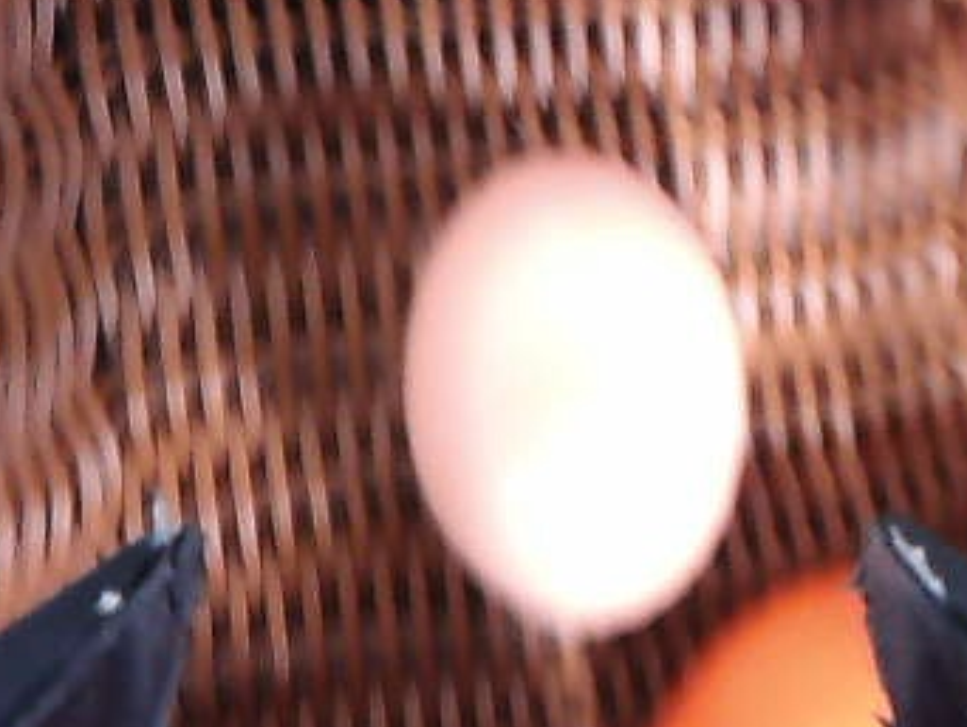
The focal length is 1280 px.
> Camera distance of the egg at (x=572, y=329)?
~149 mm.
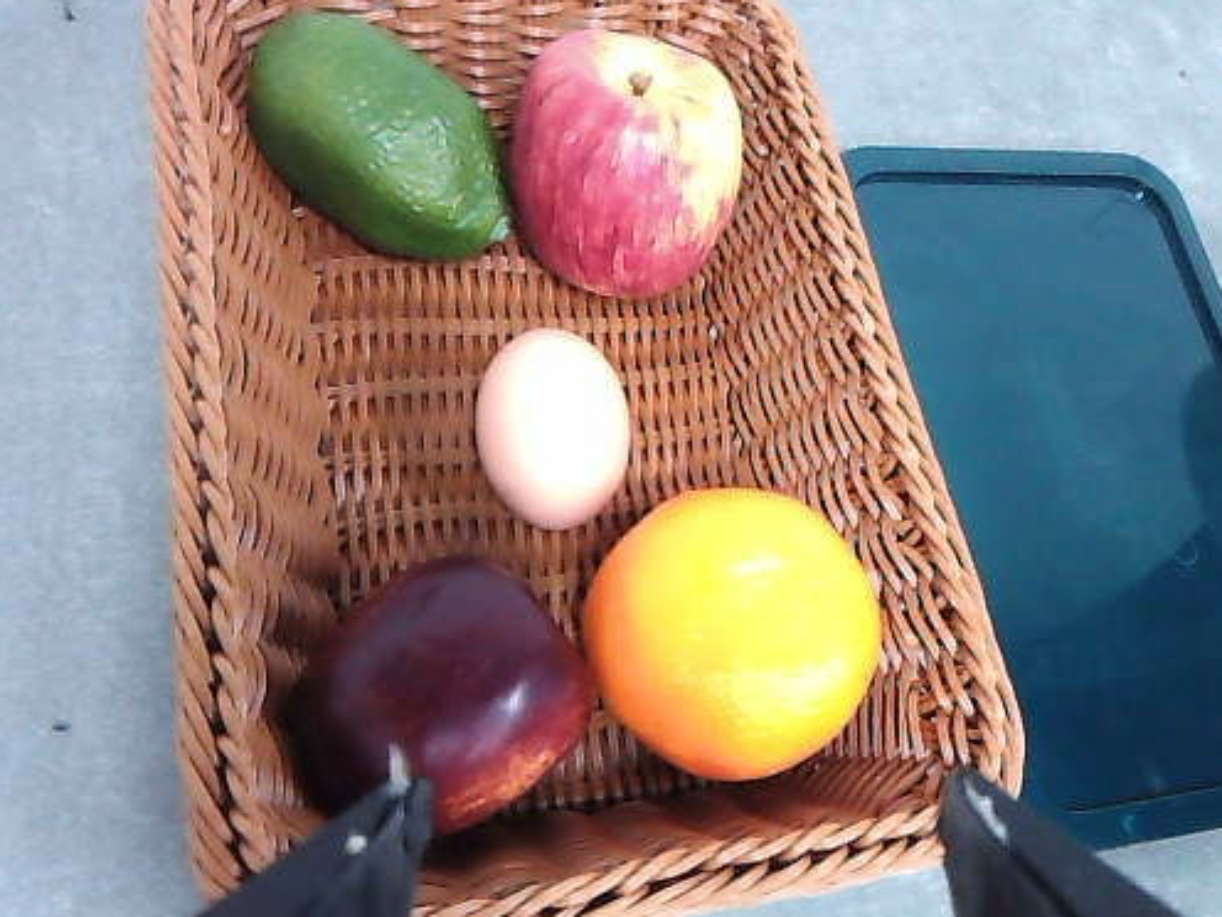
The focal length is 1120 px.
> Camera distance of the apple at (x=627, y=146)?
~314 mm.
